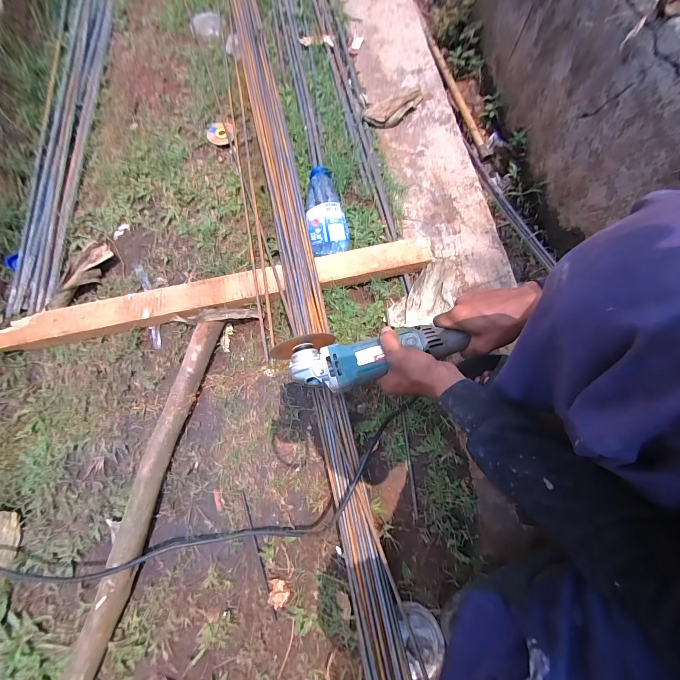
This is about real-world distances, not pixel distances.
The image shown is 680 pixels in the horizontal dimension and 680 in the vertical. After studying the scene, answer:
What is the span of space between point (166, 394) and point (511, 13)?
1.847m

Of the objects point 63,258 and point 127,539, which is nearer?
point 127,539

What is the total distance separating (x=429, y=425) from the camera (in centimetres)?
52.1

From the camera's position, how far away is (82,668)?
1.321ft

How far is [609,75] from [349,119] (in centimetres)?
82.0

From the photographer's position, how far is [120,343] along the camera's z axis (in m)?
0.552

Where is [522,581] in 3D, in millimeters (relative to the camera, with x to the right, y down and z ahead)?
(252, 334, 420)

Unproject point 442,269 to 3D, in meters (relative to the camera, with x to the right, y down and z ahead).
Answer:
(0.196, -0.134, 0.587)

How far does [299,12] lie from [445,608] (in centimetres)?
133.6

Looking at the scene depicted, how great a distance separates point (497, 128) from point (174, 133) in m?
1.292

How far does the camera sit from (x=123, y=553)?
0.435 m

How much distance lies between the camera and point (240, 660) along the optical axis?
430 mm

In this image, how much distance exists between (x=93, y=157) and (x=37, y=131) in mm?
151

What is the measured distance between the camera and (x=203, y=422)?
51.4 centimetres

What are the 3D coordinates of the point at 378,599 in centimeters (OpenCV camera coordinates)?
(5.2, 35.4, 41.4)

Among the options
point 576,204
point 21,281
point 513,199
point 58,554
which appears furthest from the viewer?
point 513,199

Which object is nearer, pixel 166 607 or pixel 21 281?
pixel 166 607

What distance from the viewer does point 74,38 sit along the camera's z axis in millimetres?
791

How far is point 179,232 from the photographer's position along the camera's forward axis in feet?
2.037

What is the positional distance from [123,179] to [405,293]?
2.140 feet

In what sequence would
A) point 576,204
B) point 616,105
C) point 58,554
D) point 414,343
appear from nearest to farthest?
point 414,343 → point 58,554 → point 616,105 → point 576,204

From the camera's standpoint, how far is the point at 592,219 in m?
1.002

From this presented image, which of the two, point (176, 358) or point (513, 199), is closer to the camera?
point (176, 358)
